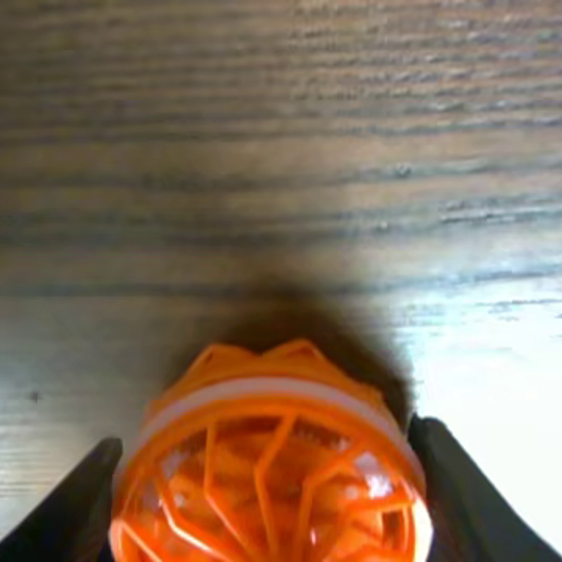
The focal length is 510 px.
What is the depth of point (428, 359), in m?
0.099
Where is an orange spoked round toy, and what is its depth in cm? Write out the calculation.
Location: (270, 475)
Opposite edges: (136, 451), (411, 451)
Size in the image = 411 - 136 = 275 px
Physical size ≈ 4.4 cm
Depth = focal length * physical size / size in the image = 510 * 4.4 / 275 = 8.2 cm
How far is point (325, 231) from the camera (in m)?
0.093
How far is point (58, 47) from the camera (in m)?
0.086
